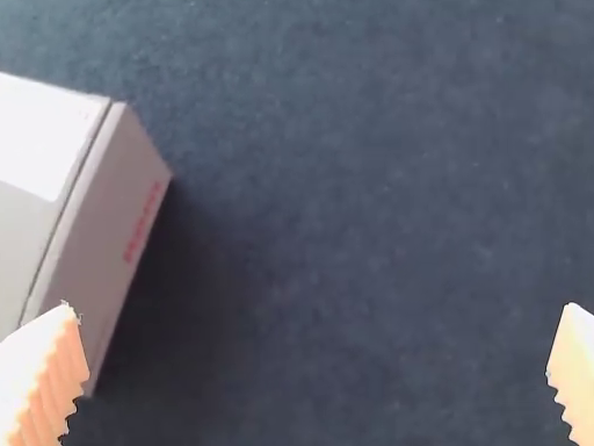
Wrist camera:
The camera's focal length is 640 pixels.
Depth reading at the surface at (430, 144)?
0.334 meters
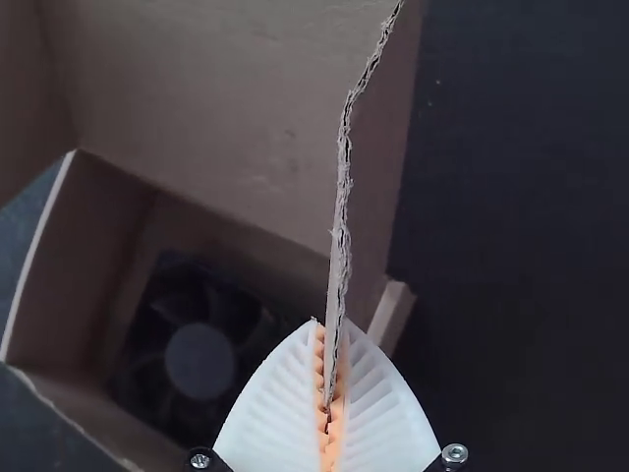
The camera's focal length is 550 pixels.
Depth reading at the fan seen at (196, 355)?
0.274 meters
